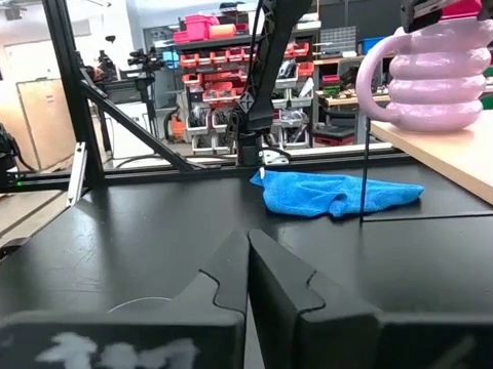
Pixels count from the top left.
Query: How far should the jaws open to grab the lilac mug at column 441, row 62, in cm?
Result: About 11.5cm.
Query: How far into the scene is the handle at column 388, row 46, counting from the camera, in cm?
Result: About 32.1cm.
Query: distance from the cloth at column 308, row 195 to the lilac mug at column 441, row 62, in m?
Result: About 0.279m.
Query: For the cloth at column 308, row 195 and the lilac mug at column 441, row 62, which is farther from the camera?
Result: The cloth.
